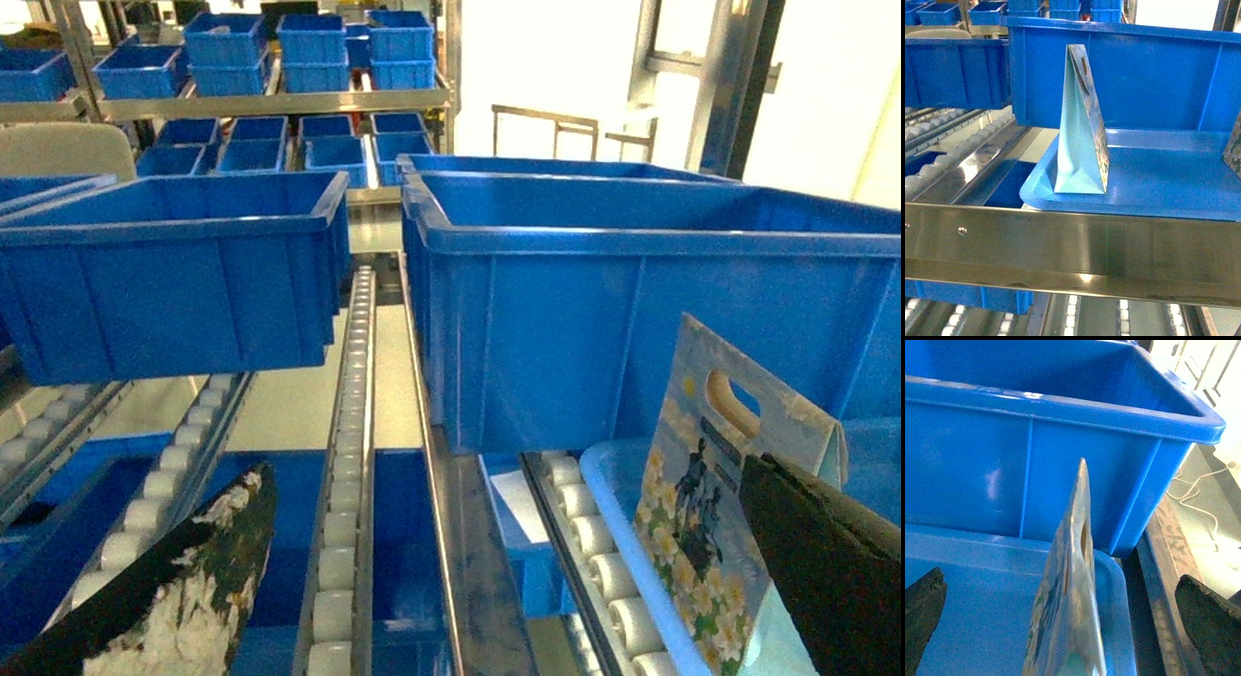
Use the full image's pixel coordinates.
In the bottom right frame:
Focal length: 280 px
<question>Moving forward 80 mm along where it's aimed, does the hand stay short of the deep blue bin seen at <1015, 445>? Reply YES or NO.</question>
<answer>YES.</answer>
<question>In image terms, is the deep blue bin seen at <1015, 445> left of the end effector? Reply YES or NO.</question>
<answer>YES.</answer>
